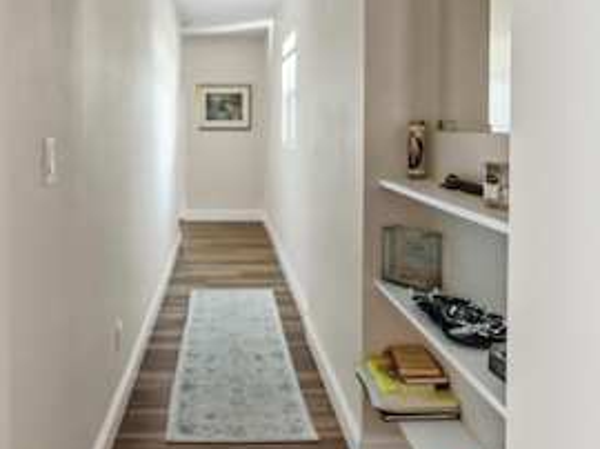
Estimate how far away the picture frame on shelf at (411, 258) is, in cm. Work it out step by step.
Opposite edges: (412, 226), (412, 289)
Real size ≈ 22.6 cm
Size in the image = 289 - 226 = 63 px
Focal length ≈ 630 px
Distance = focal length · real size / size in the image = 630 · 22.6 / 63 = 226.0 cm
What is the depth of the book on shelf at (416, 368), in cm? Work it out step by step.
Opposite edges: (385, 349), (448, 386)
Real size ≈ 26.3 cm
Size in the image = √((448 - 385)² + (386 - 349)²) = 73 px
Distance = focal length · real size / size in the image = 630 · 26.3 / 73 = 227.0 cm
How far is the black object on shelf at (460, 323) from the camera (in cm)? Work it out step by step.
Opposite edges: (413, 300), (507, 332)
Real size ≈ 28.3 cm
Size in the image = √((507 - 413)² + (332 - 300)²) = 99 px
Distance = focal length · real size / size in the image = 630 · 28.3 / 99 = 180.1 cm
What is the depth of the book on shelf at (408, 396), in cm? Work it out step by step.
Opposite edges: (356, 372), (459, 417)
Real size ≈ 37.7 cm
Size in the image = √((459 - 356)² + (417 - 372)²) = 112 px
Distance = focal length · real size / size in the image = 630 · 37.7 / 112 = 212.1 cm
